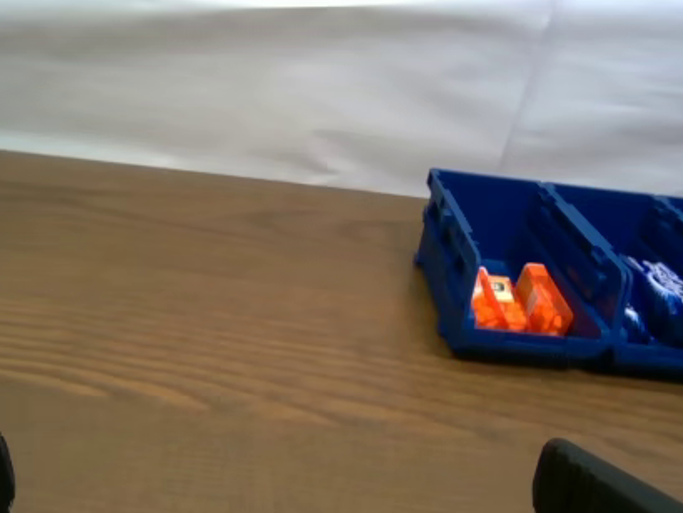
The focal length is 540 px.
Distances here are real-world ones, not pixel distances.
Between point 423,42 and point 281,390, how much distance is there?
0.365m

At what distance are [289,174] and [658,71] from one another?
14.48 inches

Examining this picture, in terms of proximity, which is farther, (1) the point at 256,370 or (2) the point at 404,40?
(2) the point at 404,40

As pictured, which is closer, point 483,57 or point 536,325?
point 536,325

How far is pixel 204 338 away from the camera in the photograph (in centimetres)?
36.3

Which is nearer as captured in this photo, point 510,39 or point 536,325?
point 536,325

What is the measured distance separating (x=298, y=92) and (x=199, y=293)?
0.249 metres

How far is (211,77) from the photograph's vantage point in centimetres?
53.5

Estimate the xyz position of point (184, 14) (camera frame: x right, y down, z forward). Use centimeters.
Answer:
(-15.0, -23.1, 50.3)

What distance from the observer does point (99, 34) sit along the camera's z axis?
1.668ft

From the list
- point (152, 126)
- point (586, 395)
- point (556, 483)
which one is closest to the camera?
point (556, 483)

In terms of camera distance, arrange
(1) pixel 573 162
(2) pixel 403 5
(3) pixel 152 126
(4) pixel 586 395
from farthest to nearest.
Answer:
(1) pixel 573 162 → (3) pixel 152 126 → (2) pixel 403 5 → (4) pixel 586 395

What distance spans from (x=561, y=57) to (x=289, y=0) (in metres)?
0.263

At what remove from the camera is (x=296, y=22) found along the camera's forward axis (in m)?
0.515

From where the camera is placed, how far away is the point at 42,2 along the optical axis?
1.610 ft

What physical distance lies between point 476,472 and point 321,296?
17.5 cm

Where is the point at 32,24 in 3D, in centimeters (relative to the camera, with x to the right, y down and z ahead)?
(-30.5, -23.1, 49.9)

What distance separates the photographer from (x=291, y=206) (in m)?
0.562

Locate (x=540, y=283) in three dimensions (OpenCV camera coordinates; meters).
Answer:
(0.142, 0.020, 0.419)

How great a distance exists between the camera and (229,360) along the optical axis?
0.349 meters

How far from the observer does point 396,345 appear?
0.395m

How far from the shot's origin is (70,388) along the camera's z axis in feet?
0.990

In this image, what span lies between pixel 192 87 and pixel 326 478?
1.350ft
